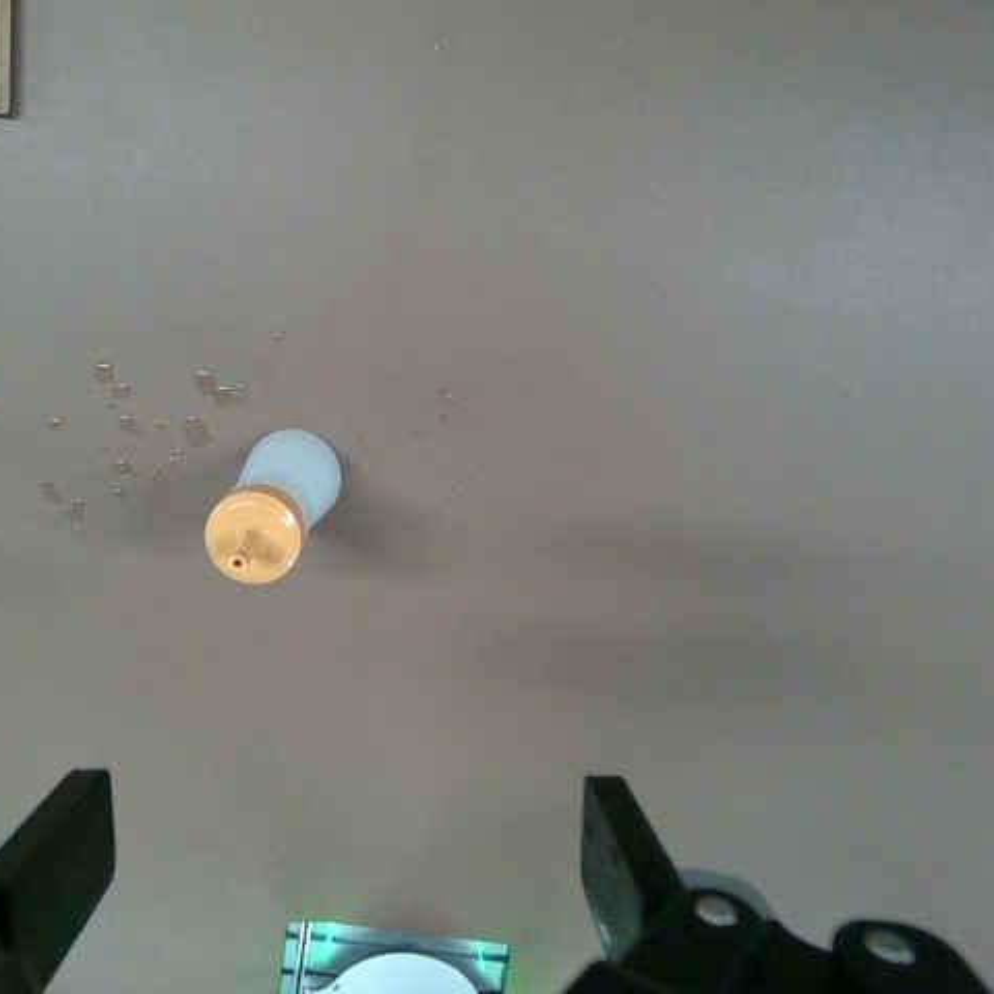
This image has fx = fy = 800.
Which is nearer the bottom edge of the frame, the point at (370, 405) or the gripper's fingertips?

The gripper's fingertips.

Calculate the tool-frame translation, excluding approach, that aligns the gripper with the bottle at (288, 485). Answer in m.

Left: 0.056 m, up: 0.032 m.

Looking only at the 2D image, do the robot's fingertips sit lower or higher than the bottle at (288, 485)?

Lower.

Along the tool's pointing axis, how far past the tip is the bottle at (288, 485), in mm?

Approx. 319 mm.

